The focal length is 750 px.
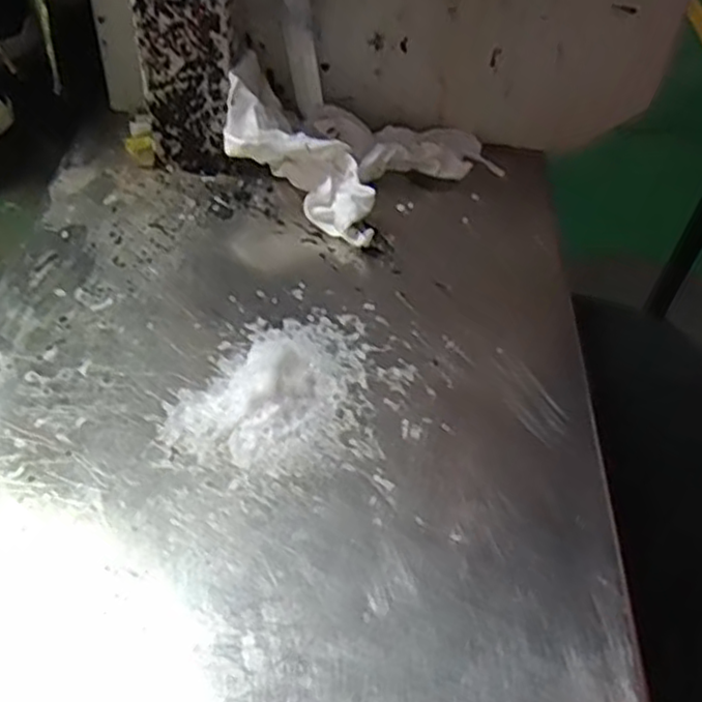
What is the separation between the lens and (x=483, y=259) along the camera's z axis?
0.333 metres

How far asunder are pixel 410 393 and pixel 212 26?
0.171 metres

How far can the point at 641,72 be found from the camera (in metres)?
0.358

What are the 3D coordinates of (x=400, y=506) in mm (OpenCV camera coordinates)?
(16, 52, 247)

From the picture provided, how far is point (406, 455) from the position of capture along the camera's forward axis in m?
0.261

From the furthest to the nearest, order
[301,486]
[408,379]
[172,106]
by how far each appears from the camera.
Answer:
1. [172,106]
2. [408,379]
3. [301,486]

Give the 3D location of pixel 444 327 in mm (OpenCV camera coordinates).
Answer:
(38, -10, 305)

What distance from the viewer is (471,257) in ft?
1.089

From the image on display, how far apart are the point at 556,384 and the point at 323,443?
94 millimetres

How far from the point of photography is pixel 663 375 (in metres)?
0.417

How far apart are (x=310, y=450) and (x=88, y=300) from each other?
114 mm

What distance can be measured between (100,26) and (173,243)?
117 millimetres

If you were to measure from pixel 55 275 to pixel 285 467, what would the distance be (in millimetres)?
133

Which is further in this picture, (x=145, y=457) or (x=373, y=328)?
(x=373, y=328)

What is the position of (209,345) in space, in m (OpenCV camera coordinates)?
(-0.054, -0.002, 0.288)

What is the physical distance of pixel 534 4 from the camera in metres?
0.333

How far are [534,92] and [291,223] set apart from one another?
0.138 metres

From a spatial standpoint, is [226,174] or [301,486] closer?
[301,486]

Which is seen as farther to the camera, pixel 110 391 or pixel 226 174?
pixel 226 174

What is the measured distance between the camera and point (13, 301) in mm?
296

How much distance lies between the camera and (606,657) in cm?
21.8

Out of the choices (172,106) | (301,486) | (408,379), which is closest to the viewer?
(301,486)

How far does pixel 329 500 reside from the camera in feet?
0.812
